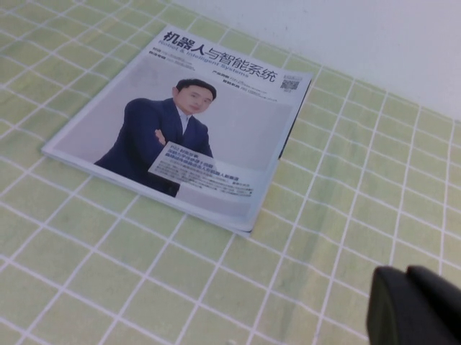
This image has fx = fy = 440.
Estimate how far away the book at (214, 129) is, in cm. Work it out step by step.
True size ≈ 21.1 cm
Opposite edges: (105, 86), (280, 156)
Apparent size = sqrt((280 - 105)^2 + (156 - 86)^2) = 188 px
Distance from the camera = focal length * true size / apparent size = 440 * 21.1 / 188 = 49.4 cm
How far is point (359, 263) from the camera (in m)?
0.417
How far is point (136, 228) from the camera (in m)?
0.388
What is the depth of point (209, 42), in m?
0.596
